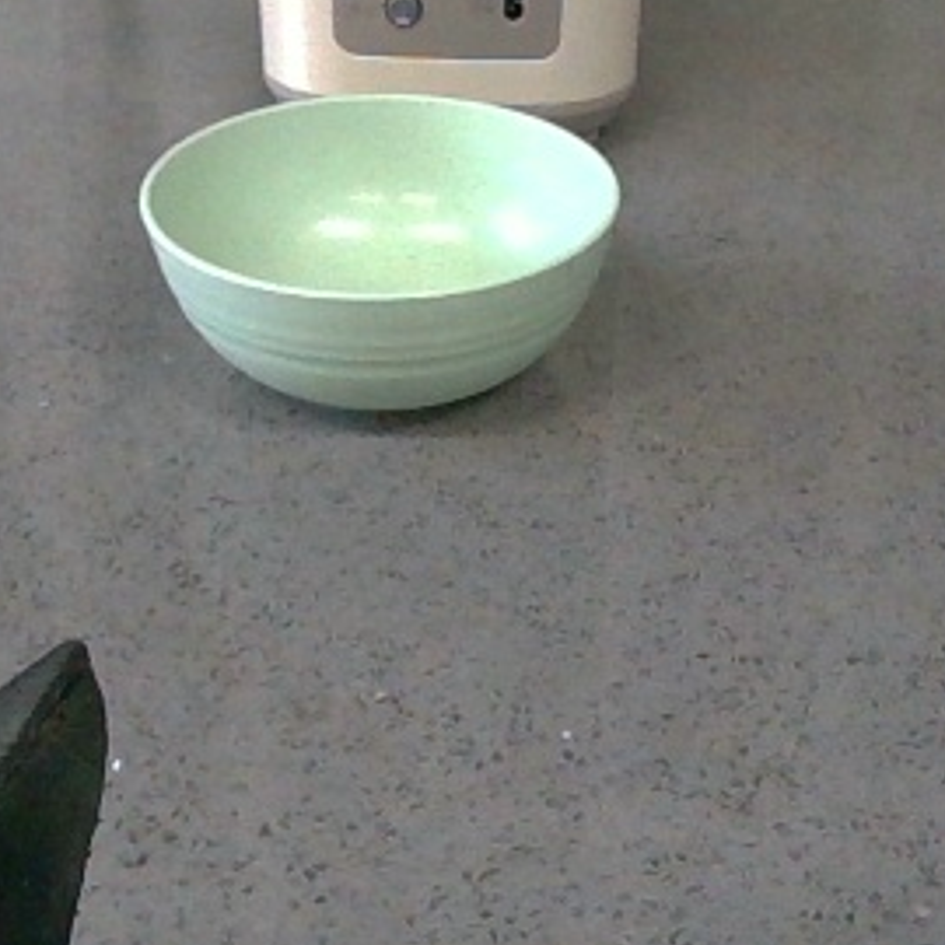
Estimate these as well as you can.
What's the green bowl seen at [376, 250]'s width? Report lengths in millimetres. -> Just about 118 millimetres.
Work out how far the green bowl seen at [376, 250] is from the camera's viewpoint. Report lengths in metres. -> Estimated at 0.460 metres.
